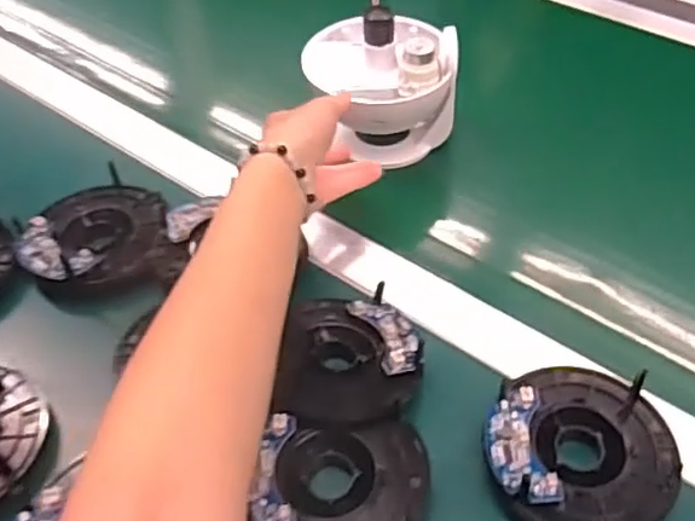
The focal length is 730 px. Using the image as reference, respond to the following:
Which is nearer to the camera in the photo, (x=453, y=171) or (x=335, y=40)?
(x=335, y=40)

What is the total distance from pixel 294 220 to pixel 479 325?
0.15 meters

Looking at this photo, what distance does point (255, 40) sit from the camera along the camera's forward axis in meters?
1.11

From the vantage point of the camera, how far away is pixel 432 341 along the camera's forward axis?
1.514ft

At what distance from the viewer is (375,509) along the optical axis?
1.247 feet

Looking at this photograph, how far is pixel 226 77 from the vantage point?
1.17m

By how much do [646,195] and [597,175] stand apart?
2.25 inches

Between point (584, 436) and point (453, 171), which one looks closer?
point (584, 436)

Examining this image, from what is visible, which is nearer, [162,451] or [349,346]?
[162,451]

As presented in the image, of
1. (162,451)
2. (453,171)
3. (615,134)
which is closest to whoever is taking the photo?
(162,451)

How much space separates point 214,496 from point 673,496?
0.24 meters

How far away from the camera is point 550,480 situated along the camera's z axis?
373mm

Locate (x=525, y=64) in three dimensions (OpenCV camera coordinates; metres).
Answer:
(0.203, -0.224, 0.818)

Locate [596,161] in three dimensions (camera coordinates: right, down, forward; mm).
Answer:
(283, -113, 812)

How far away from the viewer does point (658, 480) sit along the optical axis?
379 mm

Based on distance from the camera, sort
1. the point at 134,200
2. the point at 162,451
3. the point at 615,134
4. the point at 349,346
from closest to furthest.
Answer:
the point at 162,451 → the point at 349,346 → the point at 134,200 → the point at 615,134

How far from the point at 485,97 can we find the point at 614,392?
51.4 cm

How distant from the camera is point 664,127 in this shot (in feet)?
2.48

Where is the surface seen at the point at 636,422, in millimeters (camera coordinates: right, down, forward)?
(160, 90, 402)

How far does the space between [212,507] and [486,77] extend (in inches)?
26.83

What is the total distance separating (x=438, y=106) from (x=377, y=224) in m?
0.12

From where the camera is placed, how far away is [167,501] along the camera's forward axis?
0.879 feet

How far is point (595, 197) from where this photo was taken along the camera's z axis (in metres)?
0.83
